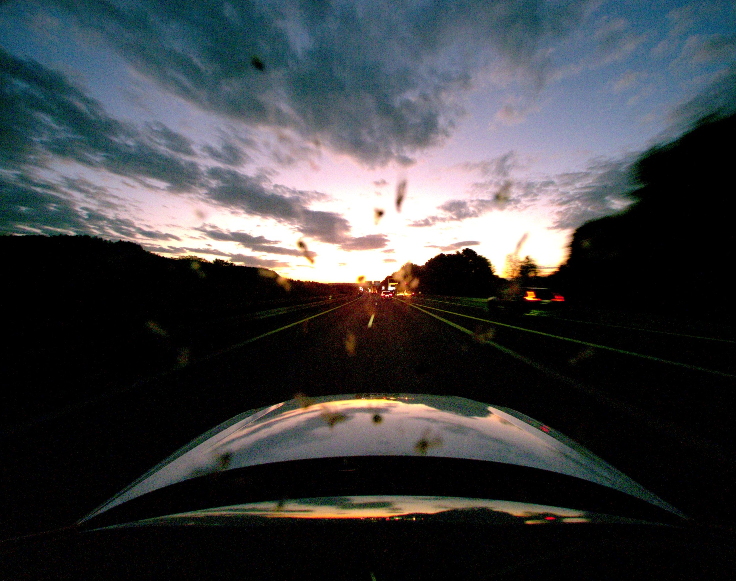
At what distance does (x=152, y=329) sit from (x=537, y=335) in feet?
35.9

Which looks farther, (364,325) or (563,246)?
(563,246)

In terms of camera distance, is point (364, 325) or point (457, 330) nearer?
point (457, 330)

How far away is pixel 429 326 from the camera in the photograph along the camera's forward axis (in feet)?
37.0

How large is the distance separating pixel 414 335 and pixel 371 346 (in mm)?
2272

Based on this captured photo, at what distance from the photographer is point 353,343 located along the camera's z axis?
792 centimetres

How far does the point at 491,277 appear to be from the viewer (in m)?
67.9

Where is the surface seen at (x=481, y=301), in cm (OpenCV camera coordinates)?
(1081, 129, 2749)

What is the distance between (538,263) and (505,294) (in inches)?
937

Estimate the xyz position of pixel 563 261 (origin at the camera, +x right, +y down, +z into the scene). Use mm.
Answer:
(16642, -2356, 24060)

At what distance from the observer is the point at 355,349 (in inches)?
280

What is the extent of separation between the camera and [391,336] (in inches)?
360

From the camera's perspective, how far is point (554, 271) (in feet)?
90.5

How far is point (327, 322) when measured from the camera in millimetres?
13499

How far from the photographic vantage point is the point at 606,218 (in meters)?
21.2

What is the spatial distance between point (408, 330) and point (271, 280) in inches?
411

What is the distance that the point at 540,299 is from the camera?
42.0ft

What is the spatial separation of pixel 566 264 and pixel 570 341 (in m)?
19.8

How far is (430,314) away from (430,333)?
7.49m

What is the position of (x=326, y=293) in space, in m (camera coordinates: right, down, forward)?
(-4.70, 0.45, 28.00)

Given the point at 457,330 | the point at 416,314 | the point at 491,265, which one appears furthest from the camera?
the point at 491,265

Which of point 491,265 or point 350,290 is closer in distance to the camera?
point 350,290

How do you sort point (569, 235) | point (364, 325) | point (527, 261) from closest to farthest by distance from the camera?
point (364, 325), point (569, 235), point (527, 261)
